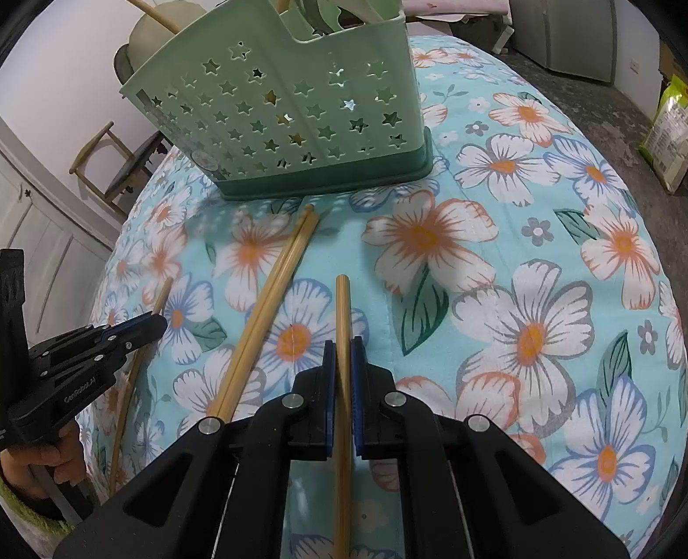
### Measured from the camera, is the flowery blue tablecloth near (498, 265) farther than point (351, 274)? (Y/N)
N

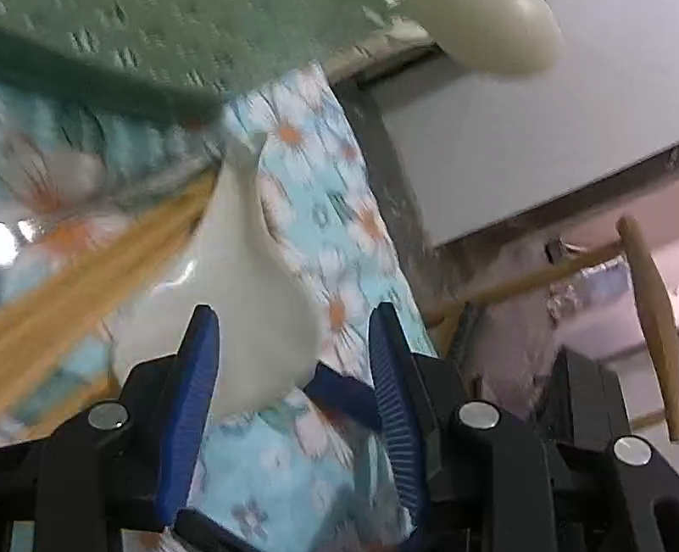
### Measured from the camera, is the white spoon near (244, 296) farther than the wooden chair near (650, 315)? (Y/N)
N

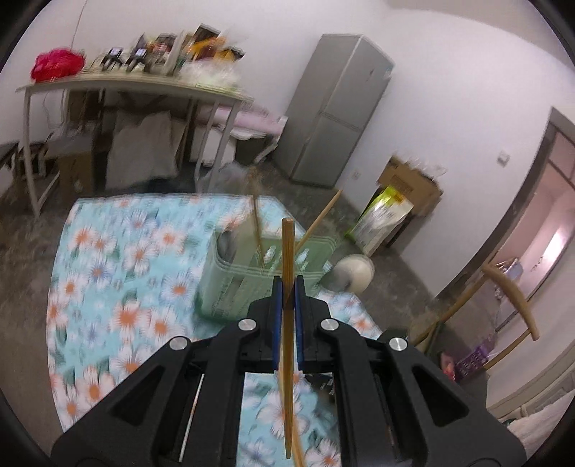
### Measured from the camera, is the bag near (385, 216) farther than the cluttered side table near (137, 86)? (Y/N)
Y

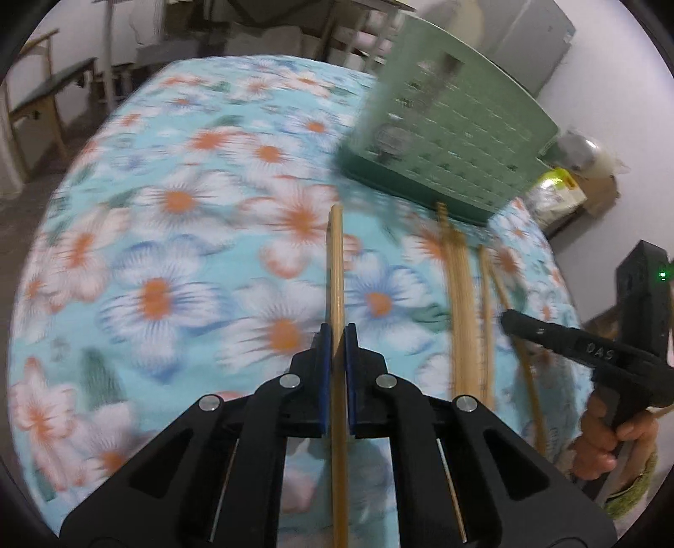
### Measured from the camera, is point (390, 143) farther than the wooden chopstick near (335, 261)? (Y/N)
Y

